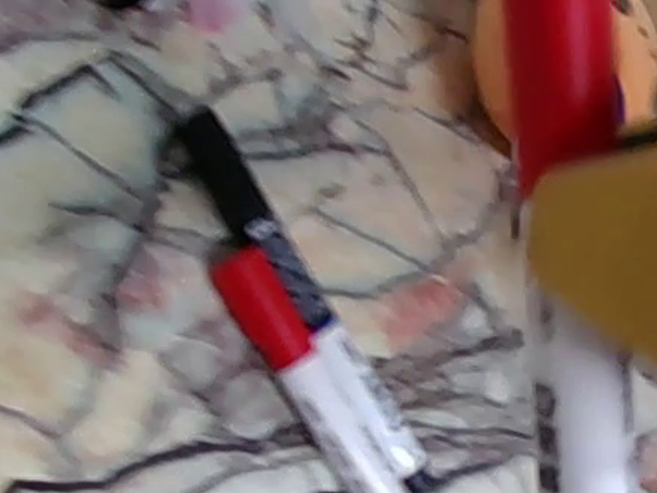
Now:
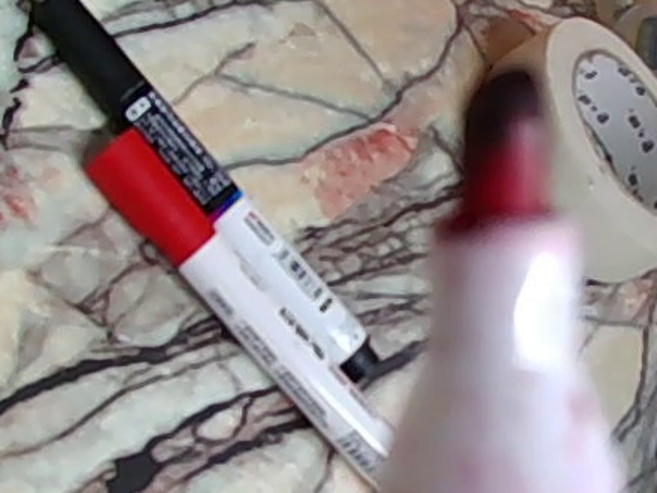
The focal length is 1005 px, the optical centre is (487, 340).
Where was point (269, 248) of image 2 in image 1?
[356, 369]
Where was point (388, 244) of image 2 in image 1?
[436, 382]
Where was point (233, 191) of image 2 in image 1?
[330, 314]
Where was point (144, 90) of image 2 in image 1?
[264, 212]
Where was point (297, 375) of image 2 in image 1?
[369, 483]
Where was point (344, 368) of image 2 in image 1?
[407, 482]
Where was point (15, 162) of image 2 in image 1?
[154, 255]
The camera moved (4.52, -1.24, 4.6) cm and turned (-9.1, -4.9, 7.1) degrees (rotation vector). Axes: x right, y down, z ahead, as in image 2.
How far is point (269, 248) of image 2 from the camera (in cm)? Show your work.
Match in image 1: (356, 369)
Lens distortion: small
With the camera's turn undone = (356, 369) rotated by (9.1, 4.9, -7.1) degrees = (437, 220)
Disparity in x = 437 − 269 = 168 px
Pixels from centre = 437 − 487 = -50 px
Depth = (focal length × move right − pixels from centre × move ahead) / disparity = (1005 × 4.52 − (-50) × 4.6) / 168 = (4542.6 − (-230)) / 168 = 4772.6 / 168 = 28.4 cm
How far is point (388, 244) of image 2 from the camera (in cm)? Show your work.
Match in image 1: (436, 382)
Lens distortion: small
With the camera's turn undone = (436, 382) rotated by (9.1, 4.9, -7.1) degrees = (518, 223)
Disparity in x = 518 − 388 = 130 px
Pixels from centre = 518 − 487 = 31 px
Depth = (focal length × move right − pixels from centre × move ahead) / disparity = (1005 × 4.52 − 31 × 4.6) / 130 = (4542.6 − 142.6) / 130 = 4400 / 130 = 33.8 cm
